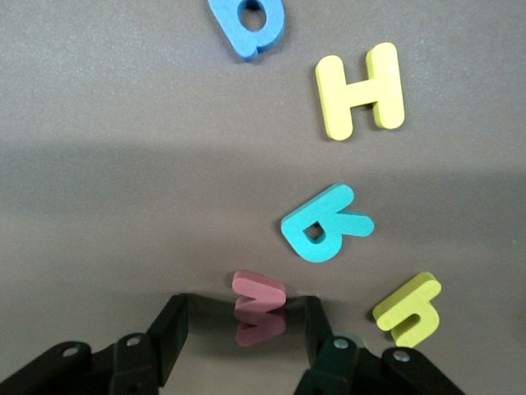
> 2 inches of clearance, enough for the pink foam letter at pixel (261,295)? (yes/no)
yes
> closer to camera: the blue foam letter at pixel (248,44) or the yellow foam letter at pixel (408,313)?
the blue foam letter
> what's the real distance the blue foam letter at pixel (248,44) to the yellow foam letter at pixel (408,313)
5.2 inches
